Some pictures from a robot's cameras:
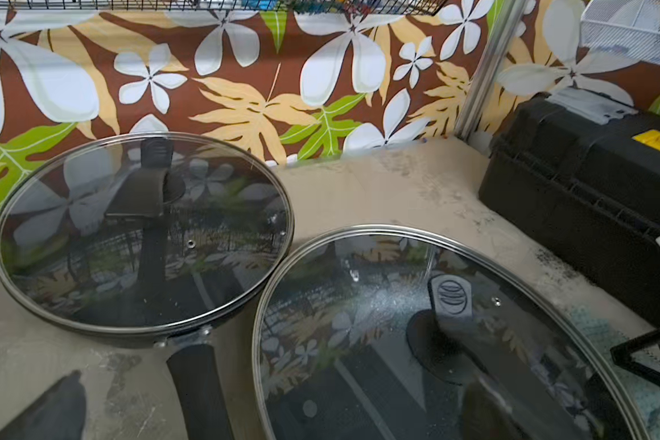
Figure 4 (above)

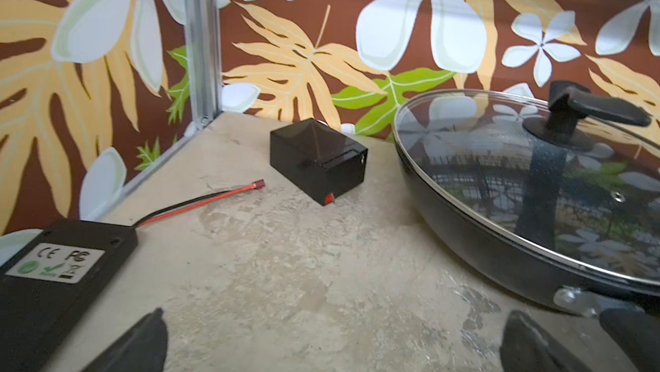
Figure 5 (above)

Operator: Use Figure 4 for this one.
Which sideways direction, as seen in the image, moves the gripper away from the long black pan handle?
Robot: right
